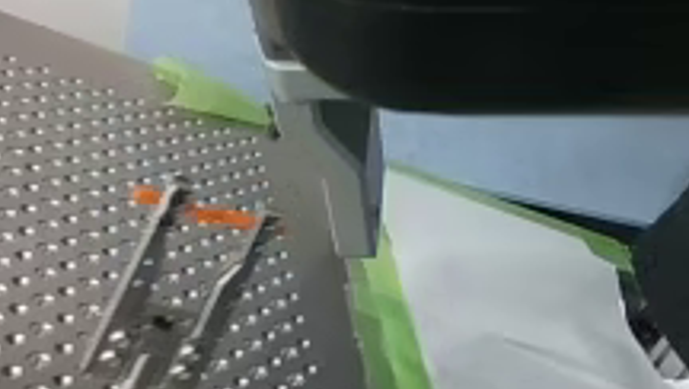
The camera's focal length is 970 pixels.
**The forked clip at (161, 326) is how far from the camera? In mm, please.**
275

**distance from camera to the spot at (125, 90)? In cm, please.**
67.4

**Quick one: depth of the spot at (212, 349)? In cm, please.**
28.1

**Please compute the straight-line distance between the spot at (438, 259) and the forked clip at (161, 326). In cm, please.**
42.5

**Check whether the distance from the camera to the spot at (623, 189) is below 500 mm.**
No.

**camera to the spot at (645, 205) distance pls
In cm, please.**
92.9

